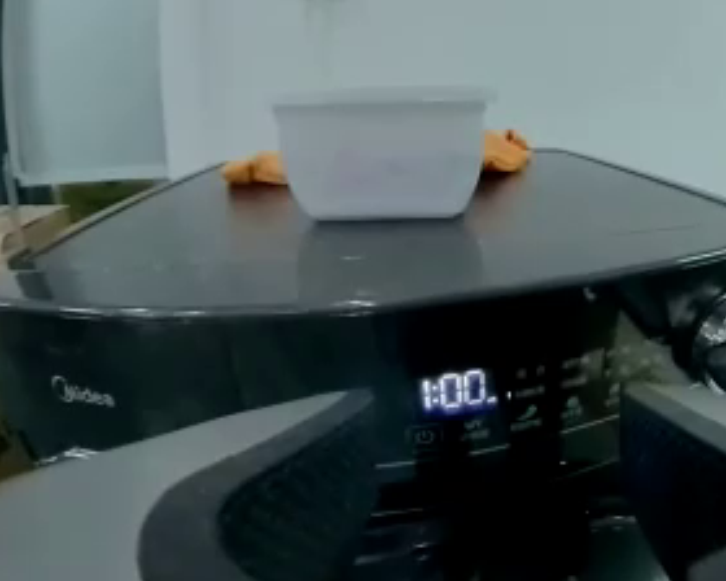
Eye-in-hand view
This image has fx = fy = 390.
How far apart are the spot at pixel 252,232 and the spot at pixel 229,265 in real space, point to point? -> About 2.5 inches
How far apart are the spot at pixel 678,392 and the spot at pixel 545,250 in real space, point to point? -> About 5.4 inches
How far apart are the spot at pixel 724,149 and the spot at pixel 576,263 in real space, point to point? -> About 46.4 inches
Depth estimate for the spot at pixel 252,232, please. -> About 11.7 inches
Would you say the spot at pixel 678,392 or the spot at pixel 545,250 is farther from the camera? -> The spot at pixel 545,250
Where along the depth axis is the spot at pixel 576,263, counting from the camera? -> About 7.4 inches
